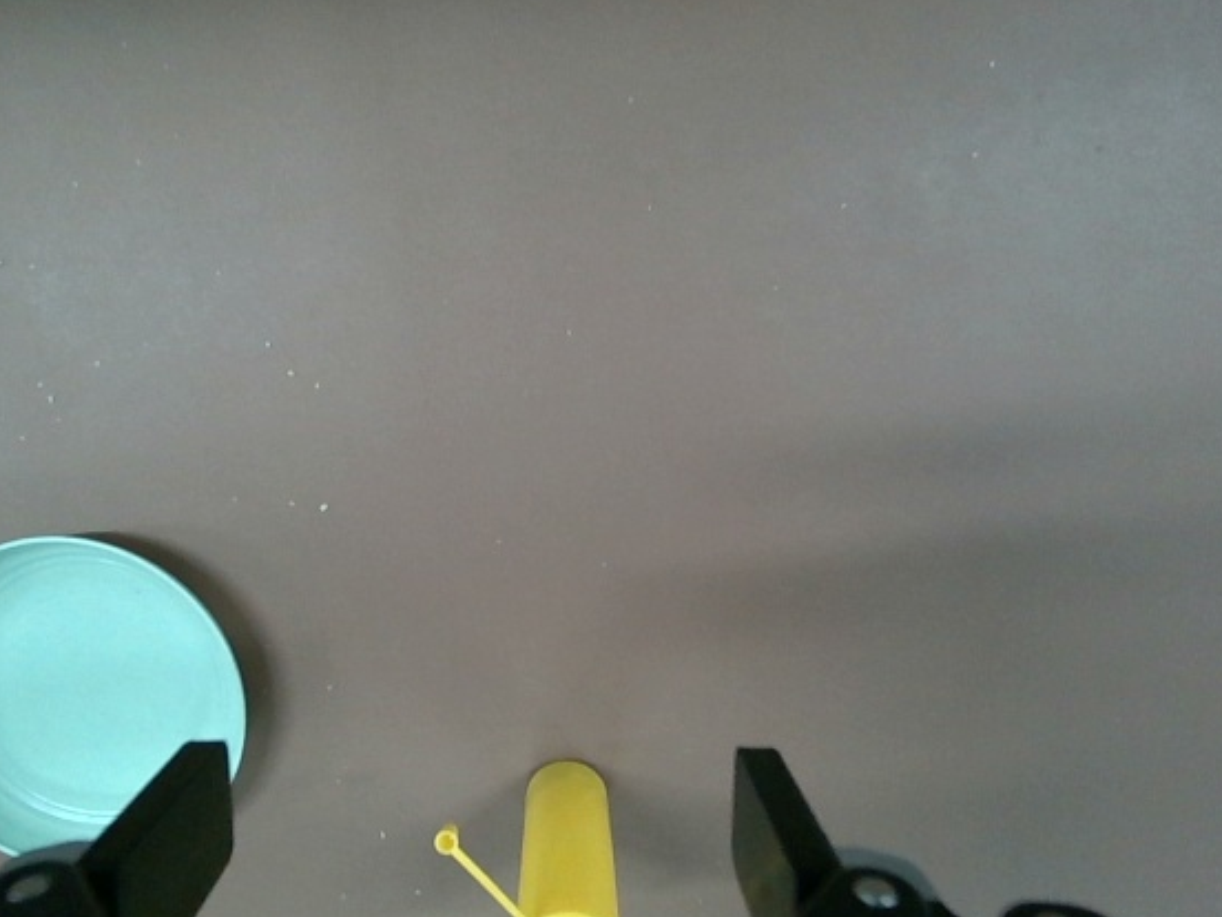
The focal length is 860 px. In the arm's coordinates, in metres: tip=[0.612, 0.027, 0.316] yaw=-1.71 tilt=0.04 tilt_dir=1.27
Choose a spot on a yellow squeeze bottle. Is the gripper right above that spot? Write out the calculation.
Yellow squeeze bottle: pixel (565, 913)
Spot straight below the gripper: (543, 497)
Offset right in the picture ~ 0.012 m
Offset up in the picture ~ -0.164 m
Picture right, in the arm's axes = (cos(yaw), sin(yaw)) = (cos(-1.71), sin(-1.71)) = (-0.139, -0.990)
Picture up, in the arm's axes = (-sin(yaw), cos(yaw)) = (0.990, -0.139)
Move = offset right * picture right + offset up * picture up = 0.012 * (-0.139, -0.990) + (-0.164) * (0.990, -0.139) = (-0.164, 0.011) m
New position = tip + move = (0.612, 0.027) + (-0.164, 0.011) = (0.448, 0.038) m
Distance to move = sqrt((-0.164)**2 + 0.011**2) = 0.164 m
Lined up (within 0.02 m)? 0.164 >= 0.02, so no
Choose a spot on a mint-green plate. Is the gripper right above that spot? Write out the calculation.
Mint-green plate: pixel (63, 665)
Spot straight below the gripper: (543, 497)
Offset right in the picture ~ -0.282 m
Offset up in the picture ~ -0.098 m
Picture right, in the arm's axes = (cos(yaw), sin(yaw)) = (cos(-1.71), sin(-1.71)) = (-0.139, -0.990)
Picture up, in the arm's axes = (-sin(yaw), cos(yaw)) = (0.990, -0.139)
Move = offset right * picture right + offset up * picture up = -0.282 * (-0.139, -0.990) + (-0.098) * (0.990, -0.139) = (-0.058, 0.293) m
New position = tip + move = (0.612, 0.027) + (-0.058, 0.293) = (0.554, 0.320) m
Distance to move = sqrt((-0.058)**2 + 0.293**2) = 0.299 m
Lined up (within 0.02 m)? 0.299 >= 0.02, so no
